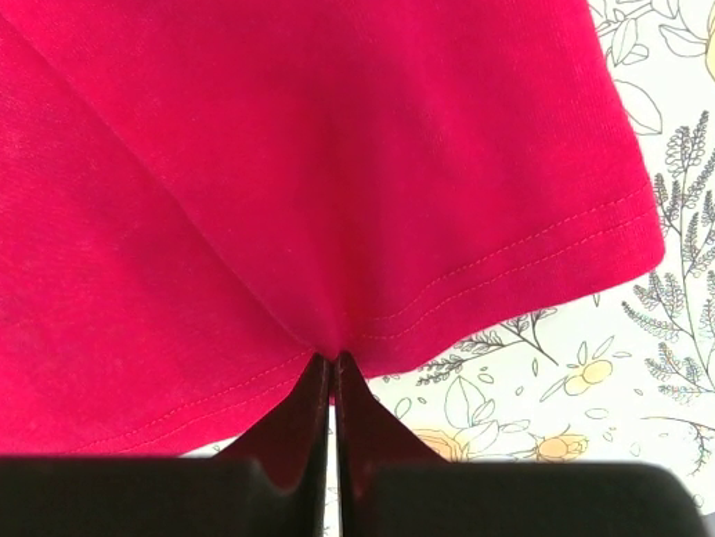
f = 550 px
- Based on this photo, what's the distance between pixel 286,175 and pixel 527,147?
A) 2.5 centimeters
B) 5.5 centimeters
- B
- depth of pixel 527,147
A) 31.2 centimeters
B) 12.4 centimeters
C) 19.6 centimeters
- B
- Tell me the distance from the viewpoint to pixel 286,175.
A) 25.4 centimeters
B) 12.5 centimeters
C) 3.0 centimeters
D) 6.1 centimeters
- B
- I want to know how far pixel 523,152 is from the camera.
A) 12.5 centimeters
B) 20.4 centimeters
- A
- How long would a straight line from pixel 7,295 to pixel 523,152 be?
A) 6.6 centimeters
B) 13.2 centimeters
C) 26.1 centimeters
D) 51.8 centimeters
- B
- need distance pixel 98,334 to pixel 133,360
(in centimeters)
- 1.2 centimeters
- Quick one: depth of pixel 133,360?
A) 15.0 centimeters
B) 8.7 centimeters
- A
